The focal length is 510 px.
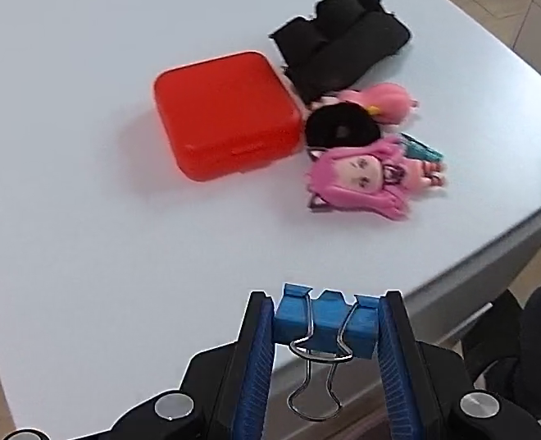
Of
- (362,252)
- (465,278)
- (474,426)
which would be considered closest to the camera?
(474,426)

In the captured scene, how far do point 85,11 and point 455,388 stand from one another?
33.1 cm

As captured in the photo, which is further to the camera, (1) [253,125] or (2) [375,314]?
(1) [253,125]

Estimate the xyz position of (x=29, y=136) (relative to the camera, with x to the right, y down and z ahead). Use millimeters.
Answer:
(-131, -43, 249)

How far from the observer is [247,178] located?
0.236 m

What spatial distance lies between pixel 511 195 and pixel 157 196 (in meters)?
0.173

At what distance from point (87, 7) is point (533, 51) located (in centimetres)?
103.0

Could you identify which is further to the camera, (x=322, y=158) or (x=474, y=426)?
(x=322, y=158)

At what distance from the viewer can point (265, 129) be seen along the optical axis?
228 mm

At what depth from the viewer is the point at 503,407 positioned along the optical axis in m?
0.075

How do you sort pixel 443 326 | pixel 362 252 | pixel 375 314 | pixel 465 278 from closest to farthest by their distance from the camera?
1. pixel 375 314
2. pixel 362 252
3. pixel 465 278
4. pixel 443 326

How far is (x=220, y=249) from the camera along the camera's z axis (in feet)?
0.705

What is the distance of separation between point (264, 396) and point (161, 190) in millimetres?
147

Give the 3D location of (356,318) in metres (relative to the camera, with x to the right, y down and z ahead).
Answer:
(0.021, 0.024, 0.121)

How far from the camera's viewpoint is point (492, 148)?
9.89 inches

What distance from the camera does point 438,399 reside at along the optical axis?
0.268ft

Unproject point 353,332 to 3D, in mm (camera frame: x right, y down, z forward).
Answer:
(19, 27, 117)

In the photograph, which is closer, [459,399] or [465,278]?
[459,399]

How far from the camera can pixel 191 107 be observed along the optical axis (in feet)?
0.767

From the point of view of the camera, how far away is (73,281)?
0.669 ft

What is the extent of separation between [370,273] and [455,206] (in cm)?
5.8

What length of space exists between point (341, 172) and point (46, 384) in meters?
0.152

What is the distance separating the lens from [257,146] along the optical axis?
0.229 metres
